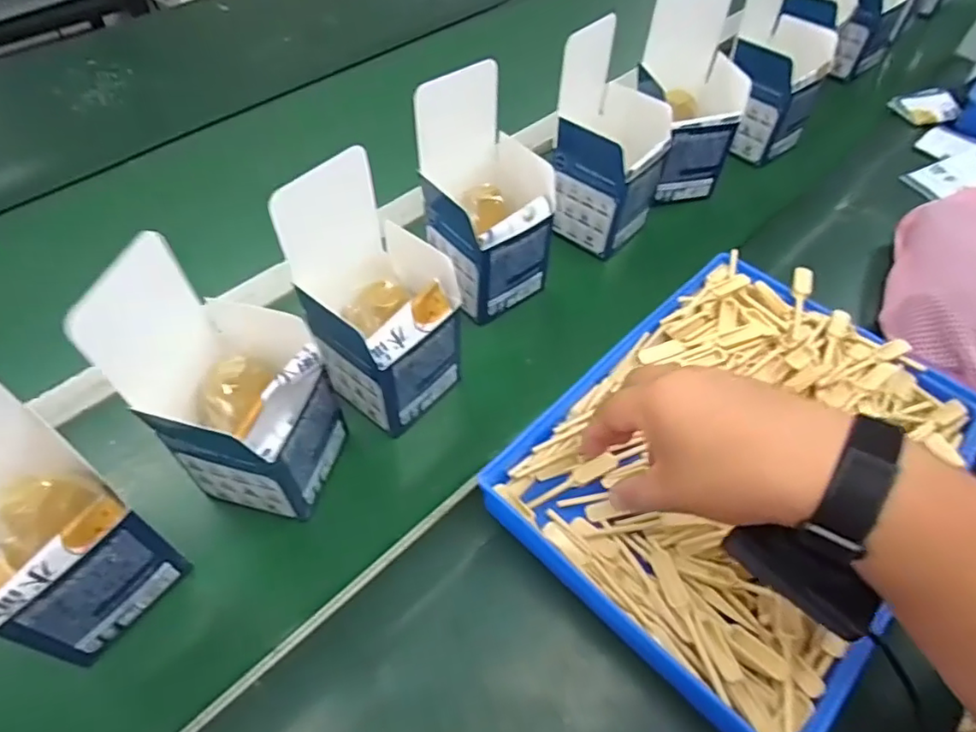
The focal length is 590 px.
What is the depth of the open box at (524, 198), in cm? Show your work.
Edges: (427, 81), (536, 294)
Physical size ≈ 20.1 cm
Size in pixels = √((536 − 427)² + (294 − 81)²) = 239 px
Depth = focal length × physical size ÷ size in pixels = 590 × 20.1 ÷ 239 = 49.6 cm
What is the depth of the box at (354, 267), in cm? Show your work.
Edges: (324, 162), (425, 413)
Physical size ≈ 19.3 cm
Size in pixels = √((425 − 324)² + (413 − 162)²) = 271 px
Depth = focal length × physical size ÷ size in pixels = 590 × 19.3 ÷ 271 = 42.0 cm
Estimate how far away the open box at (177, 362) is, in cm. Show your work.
Edges: (118, 255), (322, 486)
Physical size ≈ 19.5 cm
Size in pixels = √((322 − 118)² + (486 − 255)²) = 308 px
Depth = focal length × physical size ÷ size in pixels = 590 × 19.5 ÷ 308 = 37.4 cm
